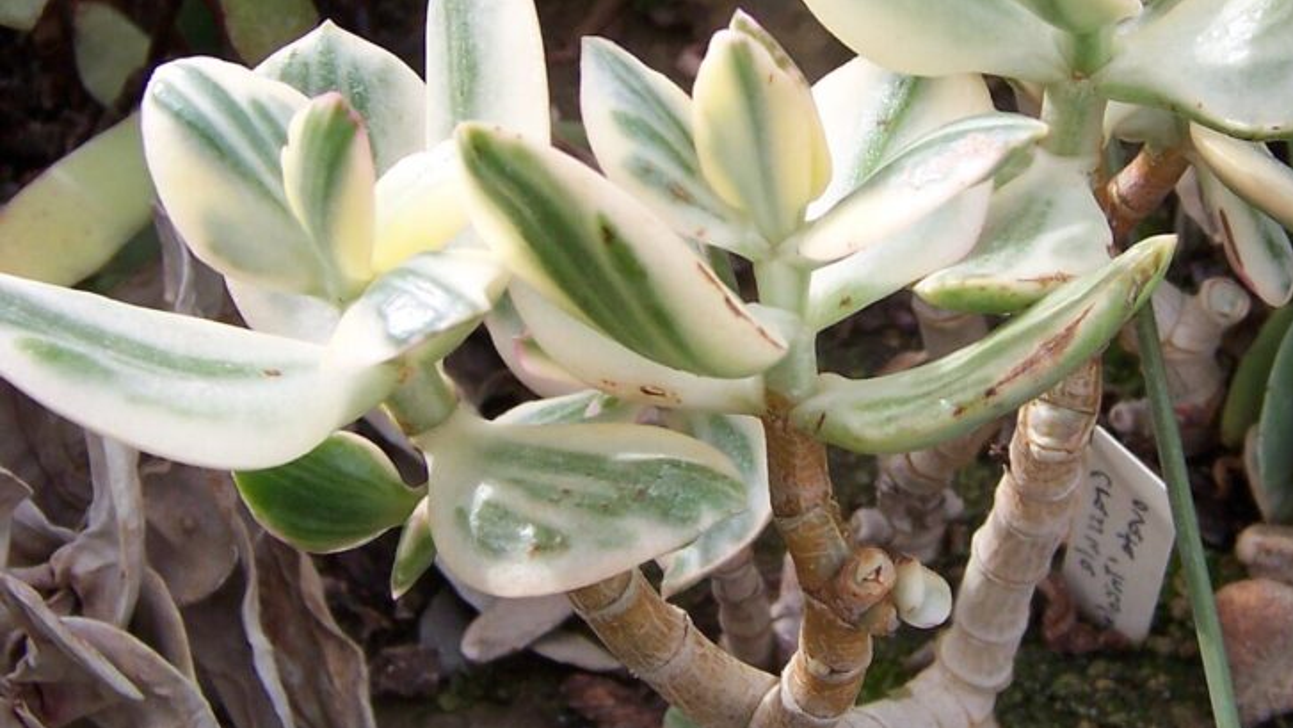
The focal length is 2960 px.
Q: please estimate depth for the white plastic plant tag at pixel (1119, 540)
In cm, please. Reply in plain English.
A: The depth is 69.3cm.
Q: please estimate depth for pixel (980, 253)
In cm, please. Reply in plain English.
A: The depth is 46.2cm.
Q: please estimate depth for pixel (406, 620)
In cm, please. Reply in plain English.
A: The depth is 76.6cm.
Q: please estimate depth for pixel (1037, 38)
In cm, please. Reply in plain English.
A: The depth is 47.1cm.
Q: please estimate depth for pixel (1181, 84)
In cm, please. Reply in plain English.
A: The depth is 45.9cm.
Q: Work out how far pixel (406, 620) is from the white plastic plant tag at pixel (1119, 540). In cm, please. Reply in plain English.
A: Just about 19.4cm.
